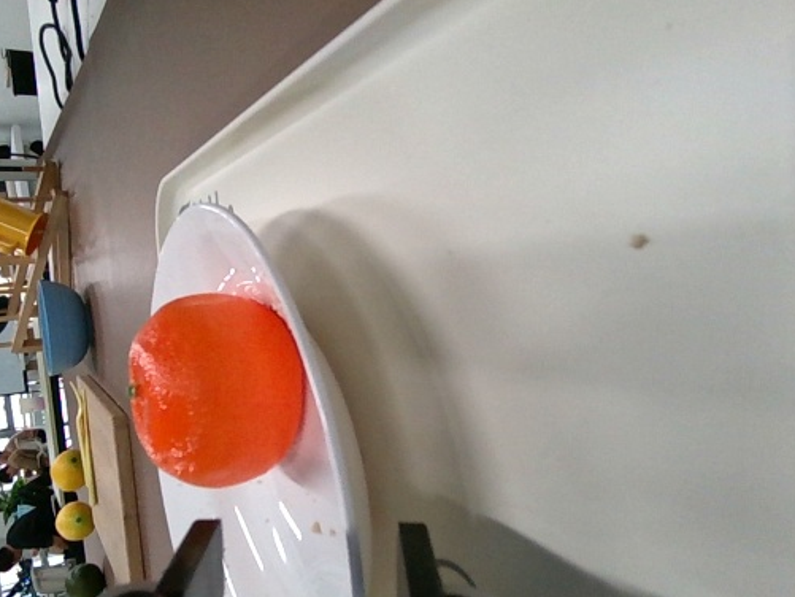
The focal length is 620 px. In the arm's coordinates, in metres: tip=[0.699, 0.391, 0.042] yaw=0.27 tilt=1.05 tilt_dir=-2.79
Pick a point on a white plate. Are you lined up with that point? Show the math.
White plate: pixel (300, 585)
Spot straight below the gripper: (369, 537)
Gap right in the picture ≈ -0.065 m
Gap up in the picture ≈ -0.054 m
Picture right, in the arm's axes = (cos(yaw), sin(yaw)) = (cos(0.27), sin(0.27)) = (0.964, 0.267)
Picture up, in the arm's axes = (-sin(yaw), cos(yaw)) = (-0.267, 0.964)
Move = gap right × picture right + gap up × picture up = -0.065 × (0.964, 0.267) + (-0.054) × (-0.267, 0.964) = (-0.048, -0.069) m
Target = tip + move = (0.699, 0.391) + (-0.048, -0.069) = (0.651, 0.322) m
Distance to move = √((-0.048)² + (-0.069)²) = 0.084 m
Lined up (within 0.02 m)? 0.084 ≥ 0.02, so no
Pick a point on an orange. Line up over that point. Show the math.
Orange: pixel (218, 389)
Spot straight below the gripper: (369, 537)
Gap right in the picture ≈ -0.054 m
Gap up in the picture ≈ 0.034 m
Picture right, in the arm's axes = (cos(yaw), sin(yaw)) = (cos(0.27), sin(0.27)) = (0.964, 0.267)
Picture up, in the arm's axes = (-sin(yaw), cos(yaw)) = (-0.267, 0.964)
Move = gap right × picture right + gap up × picture up = -0.054 × (0.964, 0.267) + 0.034 × (-0.267, 0.964) = (-0.061, 0.018) m
Target = tip + move = (0.699, 0.391) + (-0.061, 0.018) = (0.638, 0.409) m
Distance to move = √((-0.061)² + 0.018²) = 0.064 m
Lined up before the move (within 0.02 m)? 0.064 ≥ 0.02, so no
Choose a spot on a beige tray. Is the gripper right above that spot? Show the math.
Beige tray: pixel (602, 188)
Spot straight below the gripper: (369, 537)
Gap right in the picture ≈ 0.056 m
Gap up in the picture ≈ 0.093 m
Picture right, in the arm's axes = (cos(yaw), sin(yaw)) = (cos(0.27), sin(0.27)) = (0.964, 0.267)
Picture up, in the arm's axes = (-sin(yaw), cos(yaw)) = (-0.267, 0.964)
Move = gap right × picture right + gap up × picture up = 0.056 × (0.964, 0.267) + 0.093 × (-0.267, 0.964) = (0.029, 0.105) m
Target = tip + move = (0.699, 0.391) + (0.029, 0.105) = (0.728, 0.496) m
Distance to move = √(0.029² + 0.105²) = 0.109 m
Lined up (within 0.02 m)? 0.109 ≥ 0.02, so no
